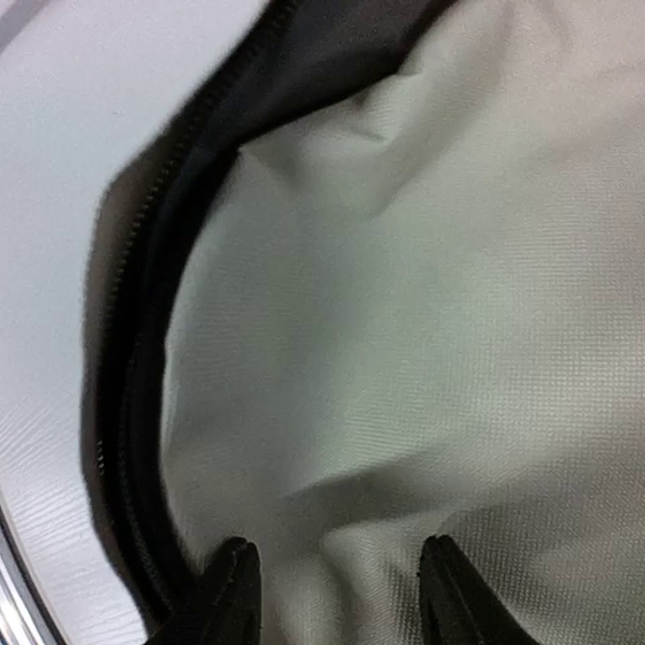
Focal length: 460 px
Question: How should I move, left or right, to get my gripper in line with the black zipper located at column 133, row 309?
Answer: Confirmed: left.

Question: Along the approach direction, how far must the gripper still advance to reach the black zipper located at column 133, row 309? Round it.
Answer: Something like 5 in.

